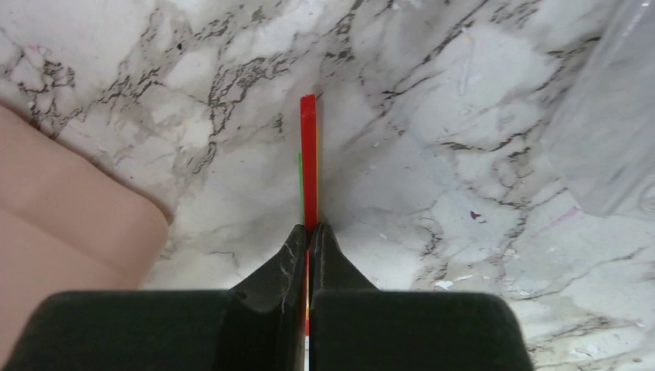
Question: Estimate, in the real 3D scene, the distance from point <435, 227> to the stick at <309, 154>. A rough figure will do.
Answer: 6 cm

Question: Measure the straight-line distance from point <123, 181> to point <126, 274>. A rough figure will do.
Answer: 5 cm

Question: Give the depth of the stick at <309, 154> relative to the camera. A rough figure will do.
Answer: 13 cm

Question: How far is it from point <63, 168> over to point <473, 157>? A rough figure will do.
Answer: 16 cm

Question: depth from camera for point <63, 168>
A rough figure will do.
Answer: 13 cm

